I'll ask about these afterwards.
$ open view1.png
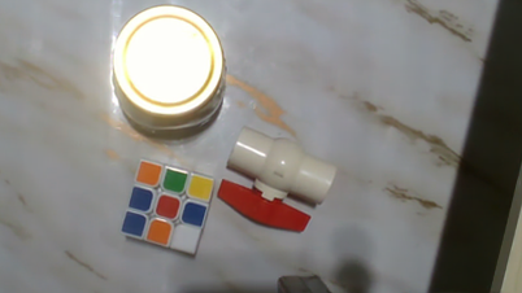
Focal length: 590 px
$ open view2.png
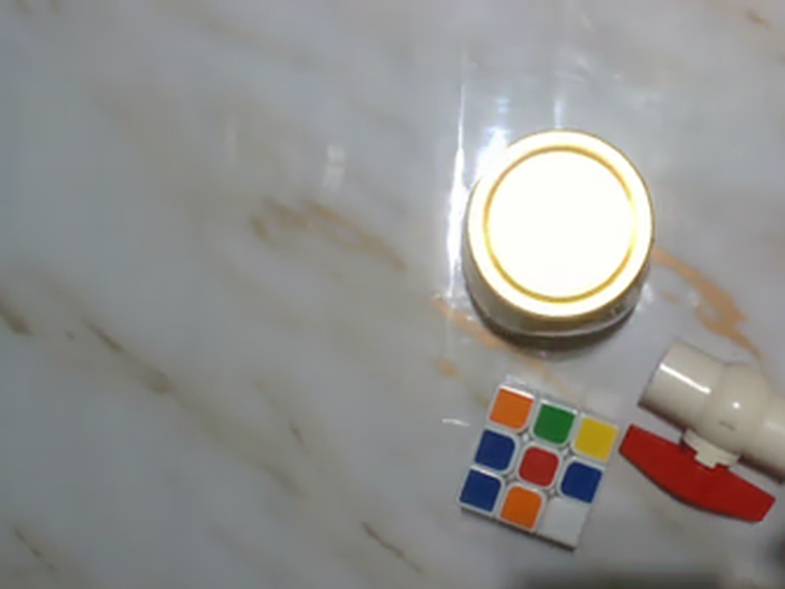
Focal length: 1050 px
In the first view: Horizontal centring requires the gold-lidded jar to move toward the right.
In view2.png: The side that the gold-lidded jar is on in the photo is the right.
